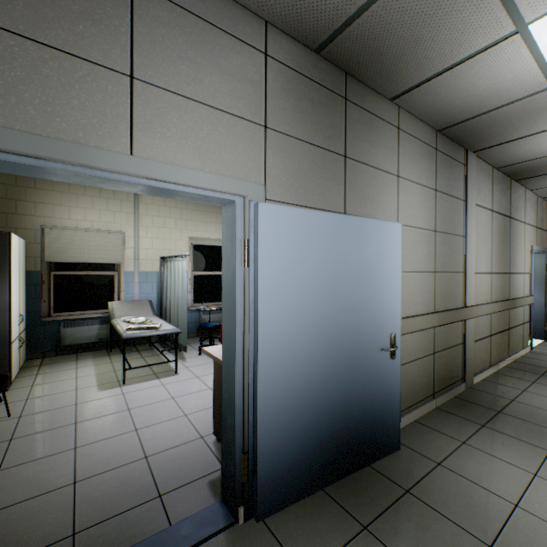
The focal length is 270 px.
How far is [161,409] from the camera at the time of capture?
318 cm

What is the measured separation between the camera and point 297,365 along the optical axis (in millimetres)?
1875

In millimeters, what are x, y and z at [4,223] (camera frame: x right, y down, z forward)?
(-4653, -866, 4734)

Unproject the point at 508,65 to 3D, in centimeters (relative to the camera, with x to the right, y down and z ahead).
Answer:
(189, -168, 221)

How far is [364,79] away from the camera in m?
2.38

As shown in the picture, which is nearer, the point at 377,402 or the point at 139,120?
the point at 139,120

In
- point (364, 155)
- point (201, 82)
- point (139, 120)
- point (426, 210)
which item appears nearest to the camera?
point (139, 120)

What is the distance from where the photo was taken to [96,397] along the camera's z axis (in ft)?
11.4

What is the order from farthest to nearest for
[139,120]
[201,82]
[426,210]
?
[426,210] → [201,82] → [139,120]

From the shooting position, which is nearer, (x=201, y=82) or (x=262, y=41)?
(x=201, y=82)

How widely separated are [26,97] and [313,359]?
2052 millimetres

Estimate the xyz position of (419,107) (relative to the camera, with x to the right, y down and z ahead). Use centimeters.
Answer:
(148, -169, 278)

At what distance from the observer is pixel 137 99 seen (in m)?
1.40

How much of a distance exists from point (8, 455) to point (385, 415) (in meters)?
3.28

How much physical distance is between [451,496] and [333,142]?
2813mm

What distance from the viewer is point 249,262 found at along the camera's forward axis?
1.75 metres

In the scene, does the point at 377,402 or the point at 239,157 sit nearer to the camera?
the point at 239,157

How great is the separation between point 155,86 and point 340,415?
96.3 inches

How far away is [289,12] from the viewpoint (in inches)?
69.6

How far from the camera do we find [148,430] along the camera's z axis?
2.77 m

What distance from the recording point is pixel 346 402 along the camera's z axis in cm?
211

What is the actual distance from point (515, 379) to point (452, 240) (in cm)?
252

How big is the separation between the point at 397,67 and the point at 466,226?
8.05 feet
